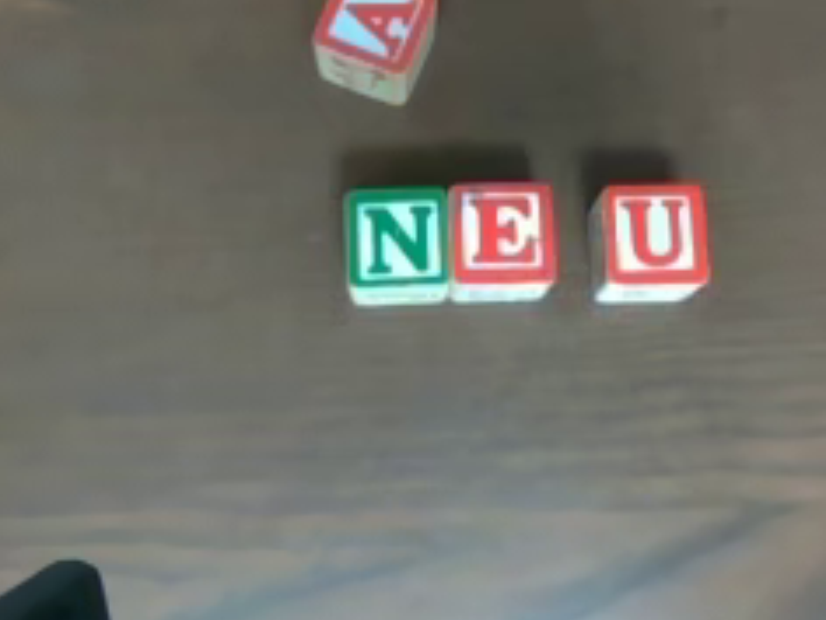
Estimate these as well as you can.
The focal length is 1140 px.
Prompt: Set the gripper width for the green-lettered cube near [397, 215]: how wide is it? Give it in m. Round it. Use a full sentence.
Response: The green-lettered cube near [397, 215] is approximately 0.03 m in width.

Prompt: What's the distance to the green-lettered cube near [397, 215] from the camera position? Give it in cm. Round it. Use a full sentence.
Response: From the lens, the green-lettered cube near [397, 215] is about 33 cm away.

